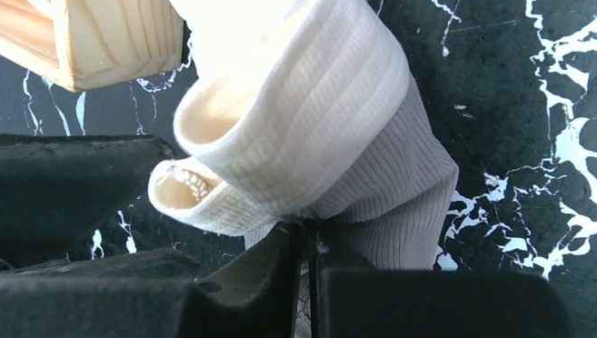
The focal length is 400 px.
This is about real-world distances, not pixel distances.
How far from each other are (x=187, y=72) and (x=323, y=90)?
0.098 m

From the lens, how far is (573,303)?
125 millimetres

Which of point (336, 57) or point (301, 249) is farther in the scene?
point (301, 249)

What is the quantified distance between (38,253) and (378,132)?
14.1 cm

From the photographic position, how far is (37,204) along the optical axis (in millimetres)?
147

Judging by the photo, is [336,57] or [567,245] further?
[567,245]

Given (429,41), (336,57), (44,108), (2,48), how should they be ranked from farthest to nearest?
(44,108)
(2,48)
(429,41)
(336,57)

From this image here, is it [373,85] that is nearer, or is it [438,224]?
[373,85]

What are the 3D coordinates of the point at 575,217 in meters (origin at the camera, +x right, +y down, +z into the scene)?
(0.085, 0.015, 0.115)

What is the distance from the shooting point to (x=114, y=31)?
0.449 ft

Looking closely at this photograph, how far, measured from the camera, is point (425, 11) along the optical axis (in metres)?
0.115

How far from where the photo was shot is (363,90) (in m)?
0.096

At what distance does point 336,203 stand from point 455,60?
0.056m

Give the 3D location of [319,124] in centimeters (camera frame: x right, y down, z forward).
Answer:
(0.5, -1.1, 9.4)

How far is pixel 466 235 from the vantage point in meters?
0.135

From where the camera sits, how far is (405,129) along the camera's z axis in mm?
109

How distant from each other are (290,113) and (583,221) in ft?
0.317

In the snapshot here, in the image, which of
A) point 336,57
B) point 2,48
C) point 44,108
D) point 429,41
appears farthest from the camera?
point 44,108

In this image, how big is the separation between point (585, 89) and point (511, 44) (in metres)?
0.023

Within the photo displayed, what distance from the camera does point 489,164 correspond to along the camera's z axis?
122mm

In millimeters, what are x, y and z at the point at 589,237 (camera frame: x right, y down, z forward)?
(90, 21, 115)

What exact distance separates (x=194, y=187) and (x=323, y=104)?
3.9 cm

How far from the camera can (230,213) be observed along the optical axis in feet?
0.350
